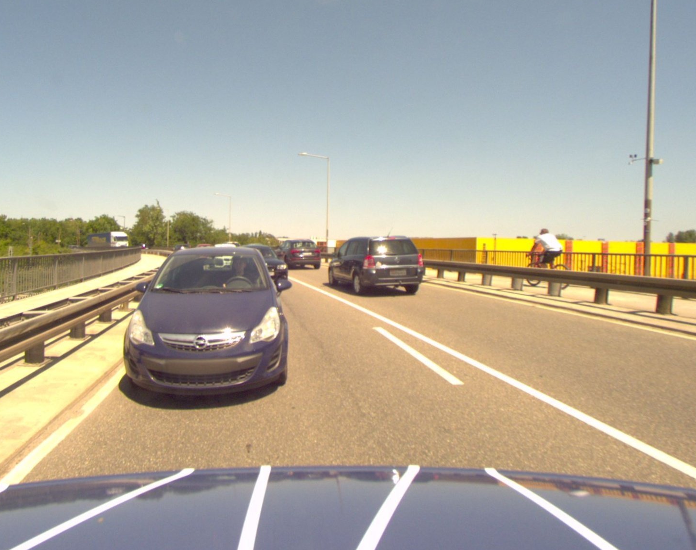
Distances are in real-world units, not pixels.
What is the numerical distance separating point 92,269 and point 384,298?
10.0 m

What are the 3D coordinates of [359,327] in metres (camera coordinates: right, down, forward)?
(0.14, 0.98, 8.52)

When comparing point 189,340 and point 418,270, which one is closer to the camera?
point 189,340

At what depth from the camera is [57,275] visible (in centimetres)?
1098

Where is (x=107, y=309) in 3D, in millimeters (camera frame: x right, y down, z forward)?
(-3842, 577, 6432)

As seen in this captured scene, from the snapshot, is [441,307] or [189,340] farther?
[441,307]

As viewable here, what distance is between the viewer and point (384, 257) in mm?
11193

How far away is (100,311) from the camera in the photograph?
5.92m

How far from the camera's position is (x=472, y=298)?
12666 millimetres

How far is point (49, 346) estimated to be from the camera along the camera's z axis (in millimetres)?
4315

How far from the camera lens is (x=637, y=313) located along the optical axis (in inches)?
396

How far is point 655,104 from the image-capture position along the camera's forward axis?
1255 centimetres

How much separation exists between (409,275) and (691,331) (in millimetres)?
5055

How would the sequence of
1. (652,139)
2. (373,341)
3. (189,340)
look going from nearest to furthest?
1. (189,340)
2. (373,341)
3. (652,139)

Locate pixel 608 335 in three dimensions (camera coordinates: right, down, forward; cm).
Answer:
(416, 97, 826)

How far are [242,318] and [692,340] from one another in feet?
22.9

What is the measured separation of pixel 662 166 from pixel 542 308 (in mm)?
5256

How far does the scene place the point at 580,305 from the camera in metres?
11.2

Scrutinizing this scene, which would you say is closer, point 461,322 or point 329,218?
point 461,322

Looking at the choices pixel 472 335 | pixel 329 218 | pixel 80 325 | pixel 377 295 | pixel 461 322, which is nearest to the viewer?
pixel 80 325

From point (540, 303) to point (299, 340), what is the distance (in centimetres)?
653

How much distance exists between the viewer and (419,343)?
735 cm

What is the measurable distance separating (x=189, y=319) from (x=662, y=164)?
12.8 metres
